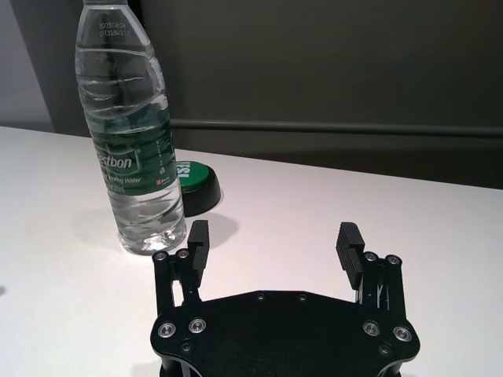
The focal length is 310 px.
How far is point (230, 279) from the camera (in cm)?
25.9
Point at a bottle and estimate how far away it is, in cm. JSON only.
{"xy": [118, 68], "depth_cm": 20.2}
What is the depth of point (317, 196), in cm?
37.3
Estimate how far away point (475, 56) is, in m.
0.729
